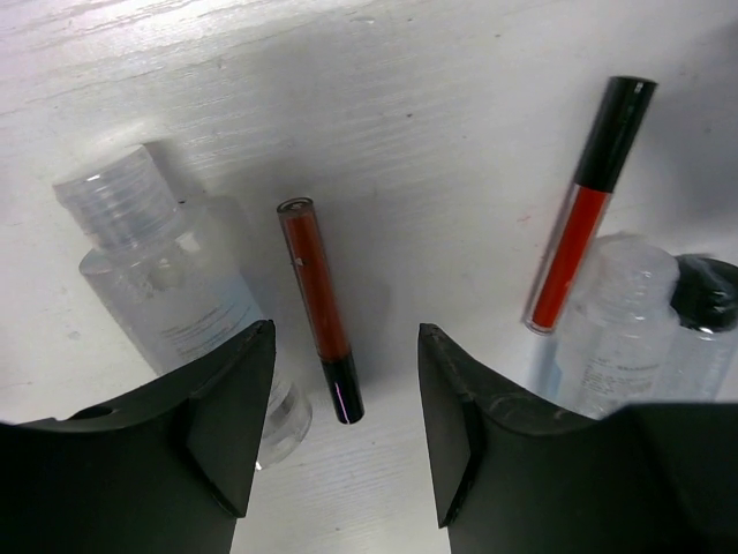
The camera sees point (153, 283) at a depth of 13.0 cm.
The camera sees point (736, 282) at a depth of 18.1 cm.
The camera sees the short dark-red stick at (319, 305) at a depth of 17.2 cm.
The camera sees point (594, 130) at a depth of 16.3 cm.
The camera sees point (532, 194) at a depth of 17.5 cm.
The camera sees point (263, 106) at a depth of 14.4 cm.
